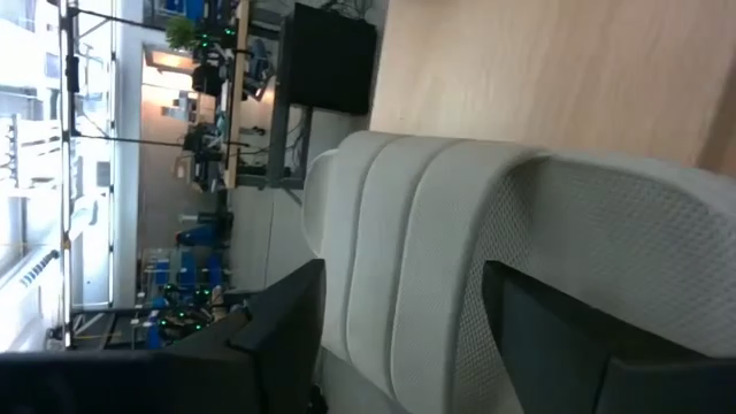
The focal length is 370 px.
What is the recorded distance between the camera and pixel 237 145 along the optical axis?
2.548 meters

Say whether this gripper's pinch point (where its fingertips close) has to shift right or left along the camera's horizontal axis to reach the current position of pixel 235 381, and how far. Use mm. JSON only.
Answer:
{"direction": "left", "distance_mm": 29}

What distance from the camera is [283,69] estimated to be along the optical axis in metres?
2.275

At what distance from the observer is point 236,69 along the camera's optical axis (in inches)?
95.31

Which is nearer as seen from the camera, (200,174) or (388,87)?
(388,87)

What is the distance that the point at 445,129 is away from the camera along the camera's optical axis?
0.187m

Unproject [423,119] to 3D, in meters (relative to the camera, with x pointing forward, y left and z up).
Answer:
(0.205, -0.029, 0.050)

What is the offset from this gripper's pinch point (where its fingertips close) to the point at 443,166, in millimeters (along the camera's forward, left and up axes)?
(8, -12, 33)

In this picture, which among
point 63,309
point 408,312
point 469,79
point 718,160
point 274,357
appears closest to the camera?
point 274,357

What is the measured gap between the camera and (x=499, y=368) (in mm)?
114

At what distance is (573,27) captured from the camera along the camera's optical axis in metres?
0.127

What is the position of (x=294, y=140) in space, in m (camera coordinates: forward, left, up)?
(2.883, 0.592, 0.541)

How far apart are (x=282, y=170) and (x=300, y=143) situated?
272mm

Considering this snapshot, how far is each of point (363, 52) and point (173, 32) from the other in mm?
1209

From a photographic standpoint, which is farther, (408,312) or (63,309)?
(63,309)

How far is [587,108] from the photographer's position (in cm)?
12.1

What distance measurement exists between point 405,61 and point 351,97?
2.286 meters

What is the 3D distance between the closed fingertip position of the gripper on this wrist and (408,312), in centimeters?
2.0

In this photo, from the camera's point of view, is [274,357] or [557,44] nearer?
[274,357]

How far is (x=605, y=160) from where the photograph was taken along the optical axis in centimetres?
9.2

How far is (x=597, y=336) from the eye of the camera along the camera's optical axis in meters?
0.063

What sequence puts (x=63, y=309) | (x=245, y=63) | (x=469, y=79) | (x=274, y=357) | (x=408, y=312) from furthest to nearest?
(x=63, y=309)
(x=245, y=63)
(x=469, y=79)
(x=408, y=312)
(x=274, y=357)

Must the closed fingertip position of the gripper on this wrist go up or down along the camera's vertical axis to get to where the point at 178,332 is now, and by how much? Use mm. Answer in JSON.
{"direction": "down", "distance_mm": 986}

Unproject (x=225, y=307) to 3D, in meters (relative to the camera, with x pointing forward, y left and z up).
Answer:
(3.088, 1.211, -0.806)

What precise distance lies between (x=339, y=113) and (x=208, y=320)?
199.0 cm

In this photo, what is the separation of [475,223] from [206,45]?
2.996 meters

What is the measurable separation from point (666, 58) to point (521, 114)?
0.049 m
